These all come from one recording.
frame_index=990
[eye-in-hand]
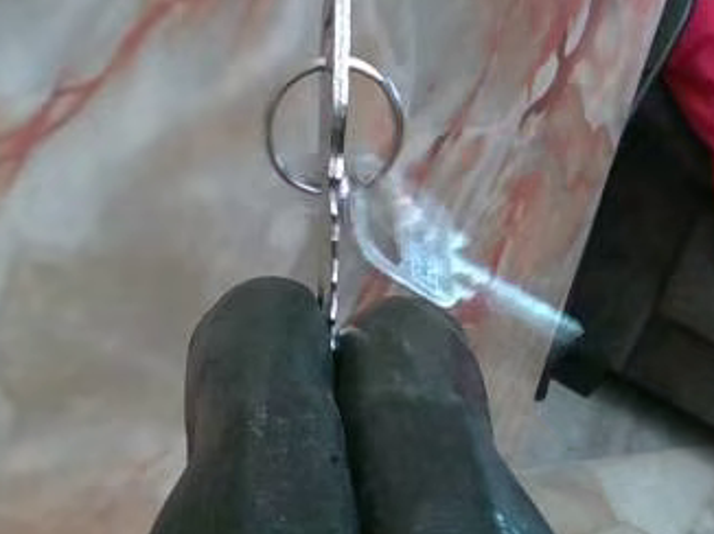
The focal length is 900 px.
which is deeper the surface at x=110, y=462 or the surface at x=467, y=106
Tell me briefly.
That's the surface at x=467, y=106.

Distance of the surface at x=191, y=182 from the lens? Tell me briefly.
The depth is 10.2 in.

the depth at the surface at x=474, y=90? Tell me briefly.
Looks like 15.8 in.

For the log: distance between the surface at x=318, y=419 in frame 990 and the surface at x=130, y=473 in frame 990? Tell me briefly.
Just about 9.7 in.

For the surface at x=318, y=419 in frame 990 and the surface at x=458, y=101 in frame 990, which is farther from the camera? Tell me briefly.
The surface at x=458, y=101 in frame 990, it's more distant.

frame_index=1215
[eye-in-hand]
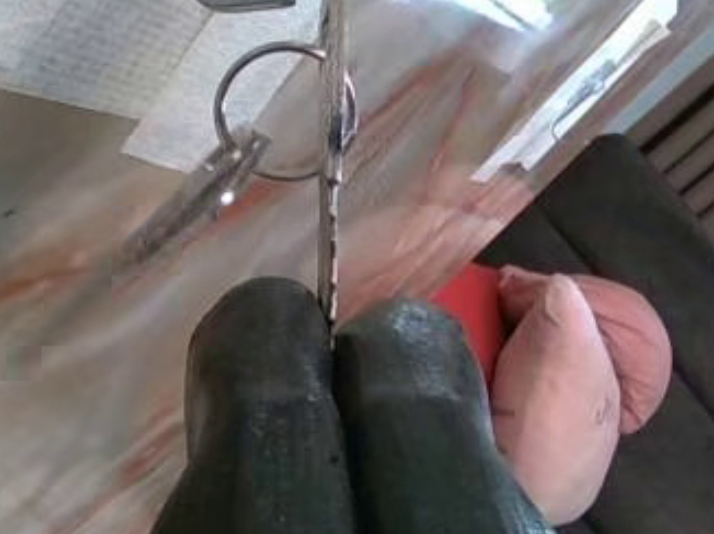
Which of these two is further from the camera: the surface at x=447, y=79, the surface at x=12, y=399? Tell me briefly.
Farther: the surface at x=447, y=79

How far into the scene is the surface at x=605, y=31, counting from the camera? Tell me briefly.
Roughly 13.6 in from the viewpoint.

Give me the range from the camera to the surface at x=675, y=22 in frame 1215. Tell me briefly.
The depth is 18.0 in.

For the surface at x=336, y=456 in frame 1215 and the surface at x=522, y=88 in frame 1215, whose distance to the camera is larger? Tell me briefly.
That's the surface at x=522, y=88 in frame 1215.

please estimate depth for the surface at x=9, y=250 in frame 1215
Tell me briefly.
Roughly 5.3 in.

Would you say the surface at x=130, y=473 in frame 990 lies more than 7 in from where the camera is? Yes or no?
yes

